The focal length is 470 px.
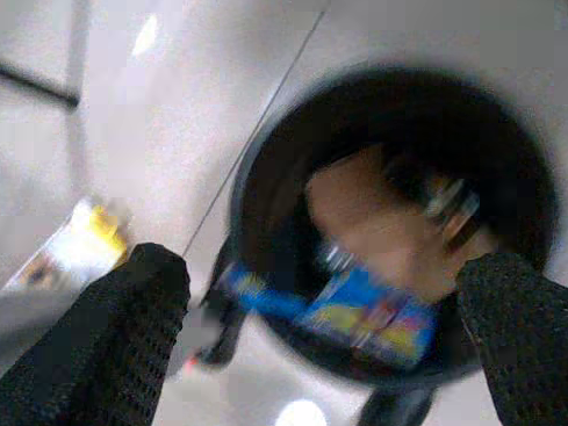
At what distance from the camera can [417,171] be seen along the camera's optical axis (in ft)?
1.687

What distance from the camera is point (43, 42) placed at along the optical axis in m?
0.748

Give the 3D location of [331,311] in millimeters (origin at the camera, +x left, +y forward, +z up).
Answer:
(-44, 429, -91)

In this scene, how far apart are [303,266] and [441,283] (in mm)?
147

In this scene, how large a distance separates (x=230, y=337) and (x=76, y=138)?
39.0 cm

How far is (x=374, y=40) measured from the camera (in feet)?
2.010

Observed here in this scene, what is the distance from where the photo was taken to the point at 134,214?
683 mm

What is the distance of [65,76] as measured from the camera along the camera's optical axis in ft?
2.410

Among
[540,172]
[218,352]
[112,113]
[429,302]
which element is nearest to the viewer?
[540,172]

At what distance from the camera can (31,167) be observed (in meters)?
0.744

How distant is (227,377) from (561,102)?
0.537 m

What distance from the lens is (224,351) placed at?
59.2 centimetres

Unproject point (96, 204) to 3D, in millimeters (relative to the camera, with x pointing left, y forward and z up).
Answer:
(277, 702, 12)

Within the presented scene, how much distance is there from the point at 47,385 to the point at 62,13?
0.820 m

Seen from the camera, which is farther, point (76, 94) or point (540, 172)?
point (76, 94)

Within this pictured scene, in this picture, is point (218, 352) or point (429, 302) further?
point (218, 352)

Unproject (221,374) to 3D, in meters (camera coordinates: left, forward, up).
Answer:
(0.083, 0.615, -0.214)

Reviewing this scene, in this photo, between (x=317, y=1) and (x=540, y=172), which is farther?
(x=317, y=1)

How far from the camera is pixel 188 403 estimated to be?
621mm

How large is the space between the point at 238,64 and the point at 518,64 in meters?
0.360

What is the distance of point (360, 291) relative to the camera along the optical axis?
1.527 ft

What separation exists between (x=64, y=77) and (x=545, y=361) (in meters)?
0.799

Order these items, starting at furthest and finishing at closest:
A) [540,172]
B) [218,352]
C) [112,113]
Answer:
[112,113], [218,352], [540,172]
